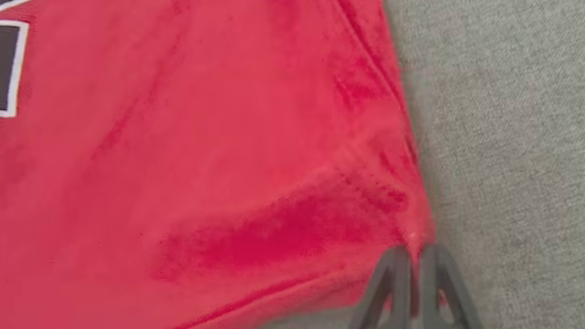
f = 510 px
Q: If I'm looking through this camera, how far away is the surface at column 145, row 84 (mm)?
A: 207 mm.
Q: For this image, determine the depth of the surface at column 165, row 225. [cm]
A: 17.5 cm.
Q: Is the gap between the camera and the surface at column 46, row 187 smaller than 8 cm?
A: No.
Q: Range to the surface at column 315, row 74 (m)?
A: 0.178 m.
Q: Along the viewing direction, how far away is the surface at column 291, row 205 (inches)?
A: 6.0 in.
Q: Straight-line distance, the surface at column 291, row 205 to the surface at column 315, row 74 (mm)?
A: 49 mm.
